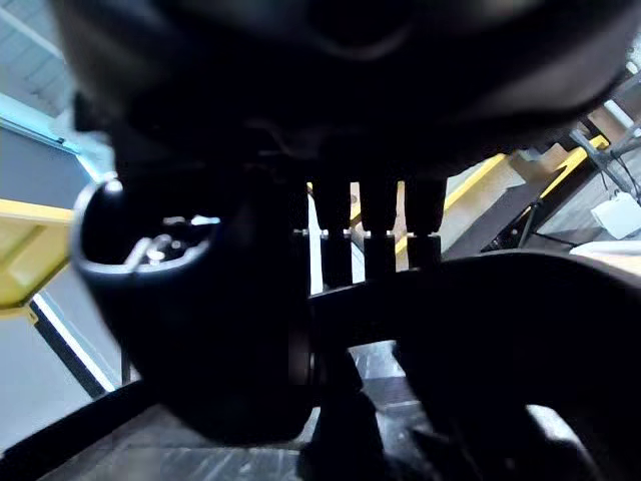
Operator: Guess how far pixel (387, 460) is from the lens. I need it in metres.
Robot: Approximately 0.072 metres
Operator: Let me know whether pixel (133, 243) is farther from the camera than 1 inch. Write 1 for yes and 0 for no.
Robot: 1
